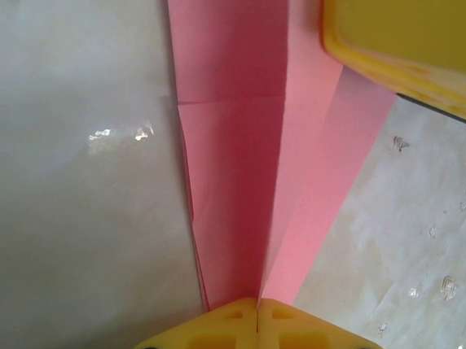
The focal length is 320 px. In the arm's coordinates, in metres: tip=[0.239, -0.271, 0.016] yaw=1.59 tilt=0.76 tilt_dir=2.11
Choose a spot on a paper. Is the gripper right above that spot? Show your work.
Paper: at (247, 167)
Spot straight below the gripper: (250, 310)
Error right in the image ≈ -0.006 m
Error up in the image ≈ 0.043 m
Image right, in the arm's axes = (cos(yaw), sin(yaw)) = (cos(1.59), sin(1.59)) = (-0.019, 1.000)
Image up, in the arm's axes = (-sin(yaw), cos(yaw)) = (-1.000, -0.019)
Move = error right × image right + error up × image up = -0.006 × (-0.019, 1.000) + 0.043 × (-1.000, -0.019) = (-0.043, -0.007) m
New position = tip + move = (0.239, -0.271) + (-0.043, -0.007) = (0.196, -0.278) m
Distance to move = √((-0.043)² + (-0.007)²) = 0.044 m
Lined up (within 0.02 m)? 0.044 ≥ 0.02, so no
